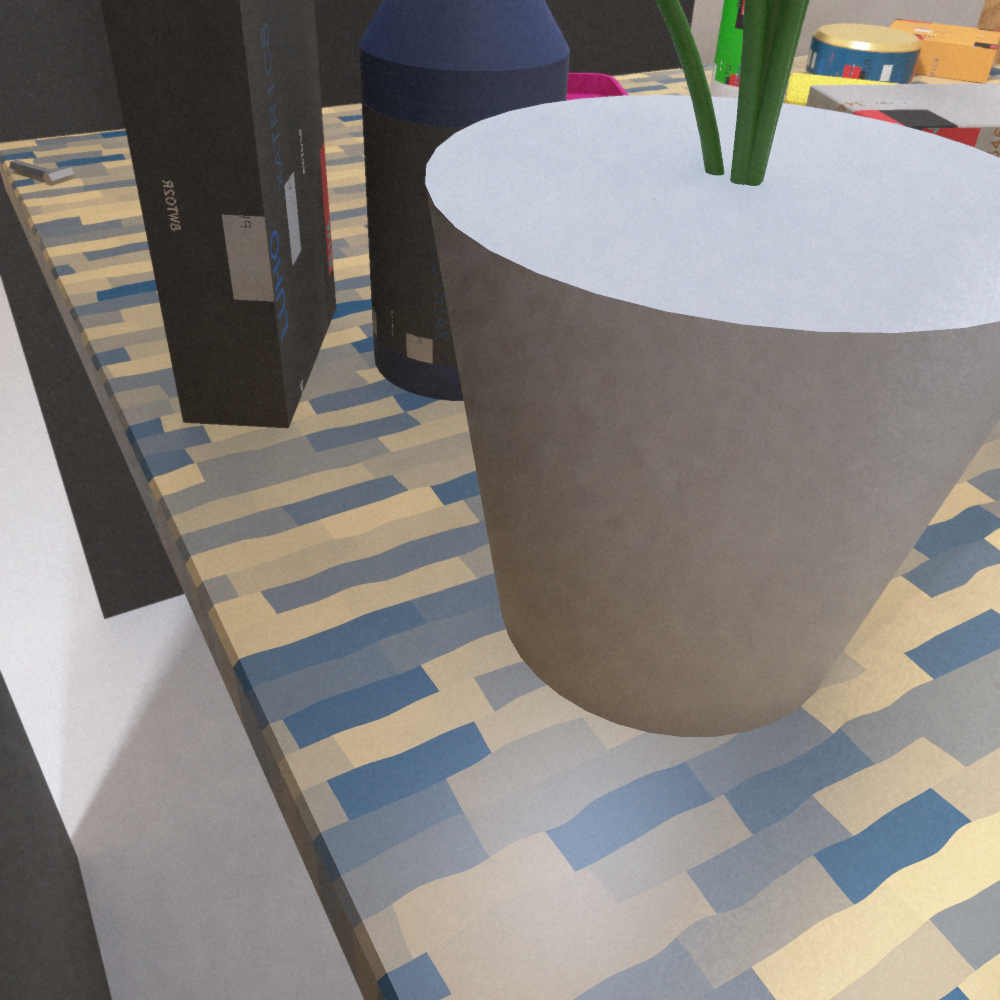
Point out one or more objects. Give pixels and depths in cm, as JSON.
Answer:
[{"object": "can", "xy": [864, 53], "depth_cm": 73.2}]

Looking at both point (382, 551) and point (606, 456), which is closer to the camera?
point (606, 456)

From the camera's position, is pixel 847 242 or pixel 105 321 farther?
pixel 105 321

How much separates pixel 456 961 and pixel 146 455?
204mm

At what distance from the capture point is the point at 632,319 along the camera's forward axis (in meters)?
0.15

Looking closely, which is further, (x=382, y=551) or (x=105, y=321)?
(x=105, y=321)

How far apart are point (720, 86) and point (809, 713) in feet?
1.92

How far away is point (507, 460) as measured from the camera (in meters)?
0.20

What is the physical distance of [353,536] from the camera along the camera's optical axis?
291mm

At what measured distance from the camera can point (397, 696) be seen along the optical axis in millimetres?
241

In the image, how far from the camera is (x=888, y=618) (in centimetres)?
27.1

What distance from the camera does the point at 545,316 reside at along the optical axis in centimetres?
16.2

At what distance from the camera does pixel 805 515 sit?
0.17 metres

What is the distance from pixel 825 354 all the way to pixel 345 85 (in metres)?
0.98

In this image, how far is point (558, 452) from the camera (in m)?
0.18

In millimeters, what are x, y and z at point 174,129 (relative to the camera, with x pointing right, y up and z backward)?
(-95, 108, -274)

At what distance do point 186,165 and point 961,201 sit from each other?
0.21 metres

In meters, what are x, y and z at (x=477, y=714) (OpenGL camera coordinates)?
(-0.006, -0.054, -0.237)
